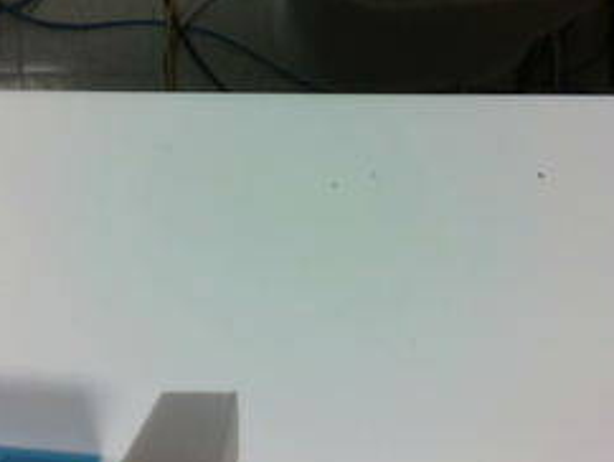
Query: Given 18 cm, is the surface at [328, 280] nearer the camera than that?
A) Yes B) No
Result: B)
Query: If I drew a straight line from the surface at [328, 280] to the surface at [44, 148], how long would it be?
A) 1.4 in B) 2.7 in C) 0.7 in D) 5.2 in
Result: D)
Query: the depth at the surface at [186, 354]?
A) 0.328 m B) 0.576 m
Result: A)
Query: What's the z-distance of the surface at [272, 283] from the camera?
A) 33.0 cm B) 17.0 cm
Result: A)
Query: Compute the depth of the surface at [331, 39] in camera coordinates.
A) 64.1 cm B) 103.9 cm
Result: B)
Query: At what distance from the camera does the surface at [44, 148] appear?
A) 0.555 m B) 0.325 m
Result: B)
